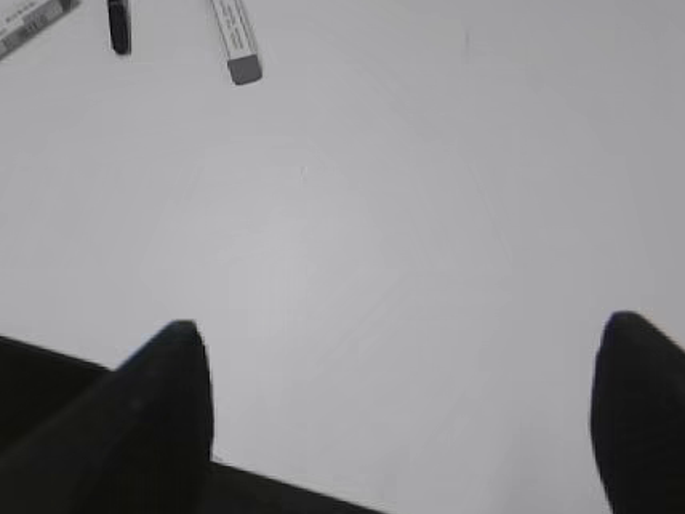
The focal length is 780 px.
Between the spot at pixel (466,479) and the spot at pixel (431,176), the one that lies farther from the camera is the spot at pixel (431,176).
For the spot at pixel (682,329) versus the spot at pixel (352,84), the deeper object is the spot at pixel (352,84).
In camera coordinates, the spot at pixel (244,250) has a depth of thirty-seven centimetres.
In this image, the depth of the spot at pixel (232,160) is roughly thirty-nine centimetres.
The real-world distance between the spot at pixel (232,160) and the spot at pixel (431,176) is approximately ten centimetres.
From the spot at pixel (466,479) to the spot at pixel (682,329) it is twelve centimetres.
From the lens, the spot at pixel (55,309) is about thirty-six centimetres away.
